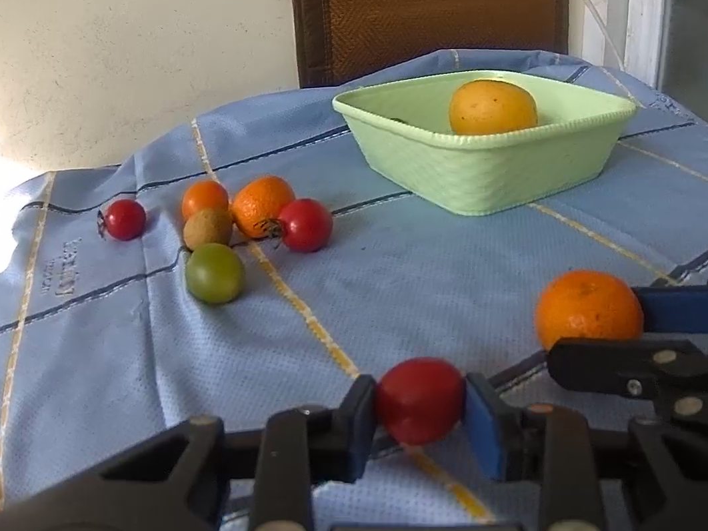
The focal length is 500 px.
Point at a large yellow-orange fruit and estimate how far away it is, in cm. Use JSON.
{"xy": [493, 107], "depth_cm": 31.6}
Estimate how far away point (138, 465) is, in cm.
7.5
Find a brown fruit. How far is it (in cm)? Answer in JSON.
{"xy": [208, 227], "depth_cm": 24.5}
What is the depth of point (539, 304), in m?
0.18
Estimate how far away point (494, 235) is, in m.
0.27
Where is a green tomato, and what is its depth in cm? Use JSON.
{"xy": [215, 273], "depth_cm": 21.0}
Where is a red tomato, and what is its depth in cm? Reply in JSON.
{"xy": [419, 407], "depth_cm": 13.3}
